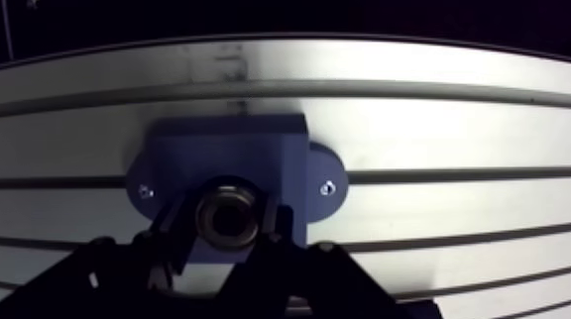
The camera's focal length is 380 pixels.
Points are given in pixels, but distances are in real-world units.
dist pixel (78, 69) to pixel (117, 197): 7.8 cm.
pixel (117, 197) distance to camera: 20.7 cm.
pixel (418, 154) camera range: 19.8 cm.
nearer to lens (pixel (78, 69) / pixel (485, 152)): Pixel (78, 69).
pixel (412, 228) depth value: 22.1 cm.
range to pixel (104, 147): 19.2 cm.
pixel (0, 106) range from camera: 18.3 cm.
